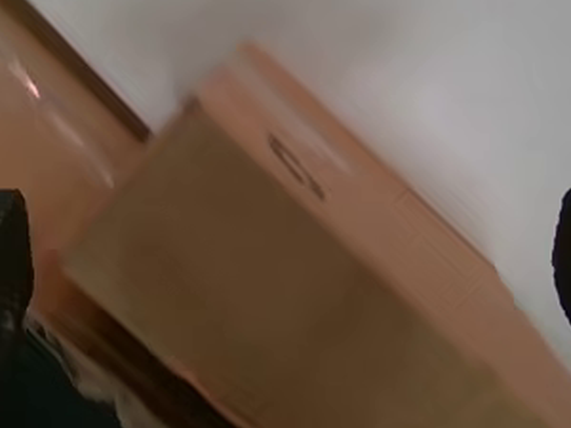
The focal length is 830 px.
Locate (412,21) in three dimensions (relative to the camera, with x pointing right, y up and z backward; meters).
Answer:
(0.040, 0.062, -0.266)

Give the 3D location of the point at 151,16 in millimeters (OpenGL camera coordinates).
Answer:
(-45, 66, -271)

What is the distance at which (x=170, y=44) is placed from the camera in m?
0.273

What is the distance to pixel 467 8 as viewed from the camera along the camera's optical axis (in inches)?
10.37

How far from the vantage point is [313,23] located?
0.267 metres

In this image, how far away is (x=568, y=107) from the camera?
270 mm

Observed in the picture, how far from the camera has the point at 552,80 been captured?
268mm

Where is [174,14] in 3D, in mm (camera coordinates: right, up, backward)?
(-37, 66, -270)

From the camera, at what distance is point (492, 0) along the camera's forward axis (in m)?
0.262

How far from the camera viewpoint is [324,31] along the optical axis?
0.268 metres

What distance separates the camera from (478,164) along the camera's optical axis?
0.908 feet

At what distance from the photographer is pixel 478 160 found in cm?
27.6
